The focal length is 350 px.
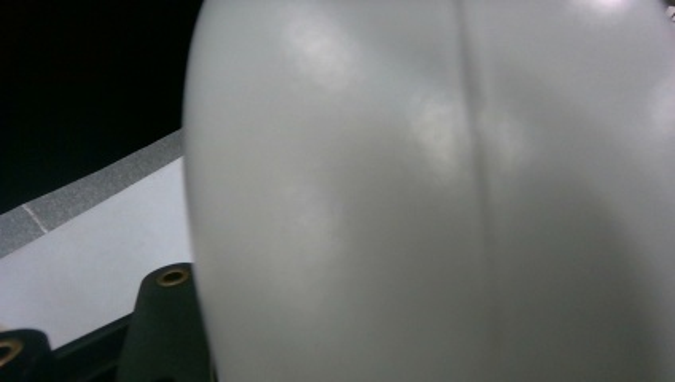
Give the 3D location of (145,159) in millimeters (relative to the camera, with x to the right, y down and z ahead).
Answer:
(-624, -100, 1124)

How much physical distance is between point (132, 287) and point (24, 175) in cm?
97.4

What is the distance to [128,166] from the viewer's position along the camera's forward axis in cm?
110.7

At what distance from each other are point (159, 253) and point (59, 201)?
38.96 inches

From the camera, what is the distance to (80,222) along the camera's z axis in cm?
37.5

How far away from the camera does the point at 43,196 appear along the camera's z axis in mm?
1046

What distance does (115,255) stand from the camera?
347mm

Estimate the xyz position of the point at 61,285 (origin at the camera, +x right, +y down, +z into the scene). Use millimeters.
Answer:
(-259, 90, 323)

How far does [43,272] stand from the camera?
13.06 inches

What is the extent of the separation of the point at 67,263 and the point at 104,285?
53 mm

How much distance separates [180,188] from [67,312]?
16.5 centimetres

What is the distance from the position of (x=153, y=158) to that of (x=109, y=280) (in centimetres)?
91.4

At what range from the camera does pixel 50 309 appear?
306 mm

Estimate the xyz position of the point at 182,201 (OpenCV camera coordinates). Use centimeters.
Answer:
(-18.0, 1.3, 40.2)

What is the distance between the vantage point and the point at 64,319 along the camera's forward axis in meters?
0.30

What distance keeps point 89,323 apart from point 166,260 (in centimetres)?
7.9

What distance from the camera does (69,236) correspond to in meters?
0.36

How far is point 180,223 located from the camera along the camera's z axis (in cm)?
37.8
